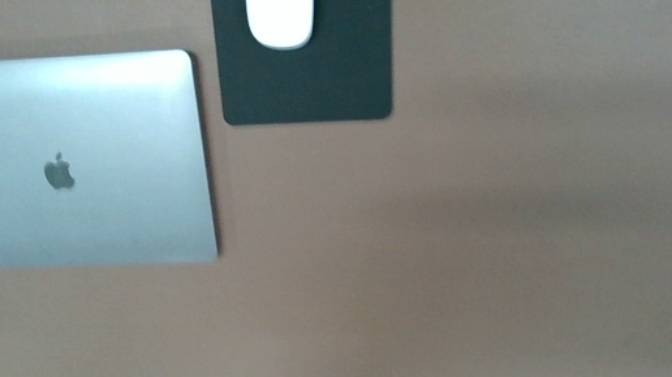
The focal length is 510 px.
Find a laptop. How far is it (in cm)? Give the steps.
Location: (51, 160)
Edges: (55, 57), (67, 265)
Size in pixels = √((67 - 55)² + (265 - 57)²) = 208 px
Physical size ≈ 21.6 cm
Depth = focal length × physical size / size in pixels = 510 × 21.6 / 208 = 53.0 cm
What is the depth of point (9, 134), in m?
0.497
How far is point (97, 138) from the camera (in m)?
0.494
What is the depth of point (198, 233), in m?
0.525
